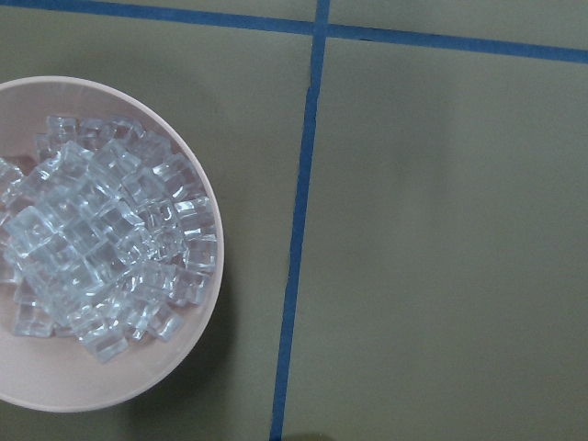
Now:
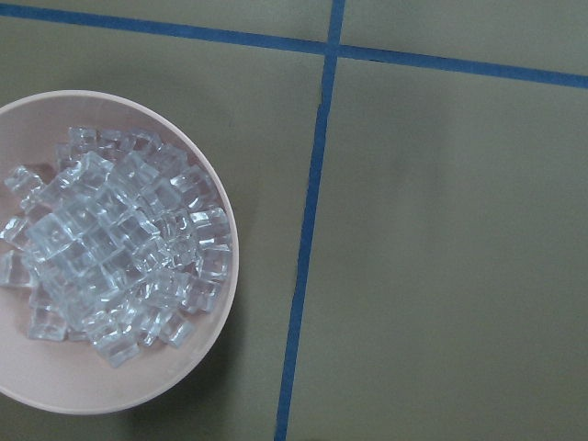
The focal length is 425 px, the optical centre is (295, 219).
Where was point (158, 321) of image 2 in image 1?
[145, 314]
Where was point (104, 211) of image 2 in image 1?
[85, 203]
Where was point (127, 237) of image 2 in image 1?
[110, 229]
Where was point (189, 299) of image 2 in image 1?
[177, 291]
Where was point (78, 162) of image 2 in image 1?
[58, 152]
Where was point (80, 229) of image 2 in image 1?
[61, 221]
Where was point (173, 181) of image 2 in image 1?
[155, 170]
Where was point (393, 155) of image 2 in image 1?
[386, 139]
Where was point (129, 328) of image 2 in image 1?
[115, 322]
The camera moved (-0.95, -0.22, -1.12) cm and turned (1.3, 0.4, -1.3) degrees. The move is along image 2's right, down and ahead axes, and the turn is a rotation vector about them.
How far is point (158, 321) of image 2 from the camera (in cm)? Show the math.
Same point in image 1: (145, 314)
Lens distortion: small
With the camera's turn undone = (145, 314) rotated by (-1.3, -0.4, 1.3) degrees = (139, 321)
Shift in x = 139 - 158 = -19 px
Pixels from centre = 139 - 295 = -156 px
Depth = (focal length * move right - pixels from centre * move ahead) / shift = (425 * (-0.95) - (-156) * (-1.12)) / (-19) = (-403.75 - 174.72) / (-19) = -578.47 / (-19) = 30.4 cm
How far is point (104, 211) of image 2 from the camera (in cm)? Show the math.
Same point in image 1: (85, 203)
Lens distortion: small
With the camera's turn undone = (85, 203) rotated by (-1.3, -0.4, 1.3) degrees = (82, 208)
Shift in x = 82 - 104 = -22 px
Pixels from centre = 82 - 295 = -213 px
Depth = (focal length * move right - pixels from centre * move ahead) / shift = (425 * (-0.95) - (-213) * (-1.12)) / (-22) = (-403.75 - 238.56) / (-22) = -642.31 / (-22) = 29.2 cm
